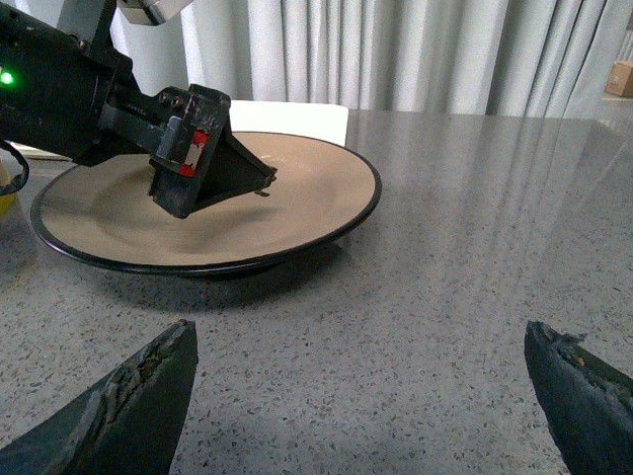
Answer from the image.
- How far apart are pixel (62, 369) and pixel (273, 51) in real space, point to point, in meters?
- 0.587 m
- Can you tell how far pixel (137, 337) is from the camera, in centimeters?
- 21.4 cm
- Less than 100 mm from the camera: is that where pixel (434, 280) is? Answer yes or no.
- no
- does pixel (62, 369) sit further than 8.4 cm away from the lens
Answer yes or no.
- yes
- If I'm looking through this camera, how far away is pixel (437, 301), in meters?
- 0.244 m
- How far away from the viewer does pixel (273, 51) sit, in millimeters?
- 652 mm
